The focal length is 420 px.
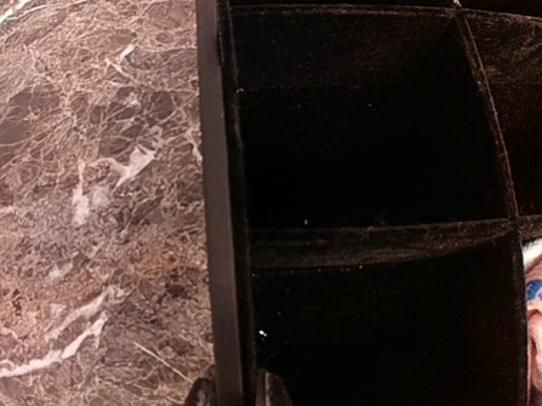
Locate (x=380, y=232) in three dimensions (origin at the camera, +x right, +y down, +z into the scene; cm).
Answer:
(3.0, 0.8, 11.2)

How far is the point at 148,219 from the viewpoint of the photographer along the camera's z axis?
0.530ft

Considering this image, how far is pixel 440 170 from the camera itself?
0.489 ft

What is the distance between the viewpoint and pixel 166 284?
0.16 m

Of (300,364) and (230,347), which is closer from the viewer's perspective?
(230,347)

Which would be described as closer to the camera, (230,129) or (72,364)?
(230,129)

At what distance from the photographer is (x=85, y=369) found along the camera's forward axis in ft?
0.48

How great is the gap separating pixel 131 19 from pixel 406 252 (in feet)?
0.53

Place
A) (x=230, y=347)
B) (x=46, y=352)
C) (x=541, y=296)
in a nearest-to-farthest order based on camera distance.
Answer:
(x=230, y=347) < (x=541, y=296) < (x=46, y=352)

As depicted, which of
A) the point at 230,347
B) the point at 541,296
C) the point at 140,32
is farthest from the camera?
the point at 140,32

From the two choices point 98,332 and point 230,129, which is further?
point 98,332

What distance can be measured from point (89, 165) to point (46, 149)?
23 millimetres

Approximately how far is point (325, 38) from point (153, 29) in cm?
8.9

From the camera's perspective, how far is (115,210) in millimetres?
162

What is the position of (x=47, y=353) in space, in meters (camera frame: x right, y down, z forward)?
(-0.090, 0.064, 0.148)

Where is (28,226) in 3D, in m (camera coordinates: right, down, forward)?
(-0.104, 0.011, 0.158)

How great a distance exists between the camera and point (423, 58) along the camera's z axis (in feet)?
0.49

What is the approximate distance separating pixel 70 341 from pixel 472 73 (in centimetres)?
18.0

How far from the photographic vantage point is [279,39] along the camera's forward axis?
5.29 inches

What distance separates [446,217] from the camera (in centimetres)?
14.6

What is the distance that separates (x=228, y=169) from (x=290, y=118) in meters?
0.08

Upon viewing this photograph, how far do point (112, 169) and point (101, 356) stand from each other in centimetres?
7.8

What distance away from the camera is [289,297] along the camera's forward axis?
152mm
